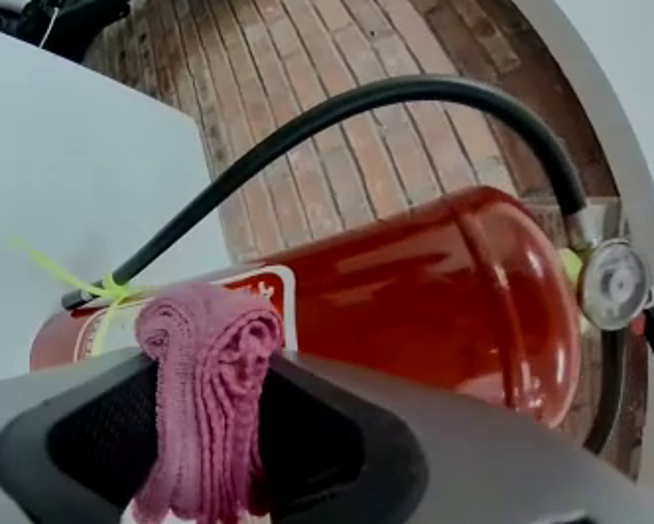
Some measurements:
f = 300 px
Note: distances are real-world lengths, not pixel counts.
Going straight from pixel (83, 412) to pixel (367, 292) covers 105 millimetres.
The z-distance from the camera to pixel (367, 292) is 127 millimetres.
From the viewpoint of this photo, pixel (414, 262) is 126 millimetres away.
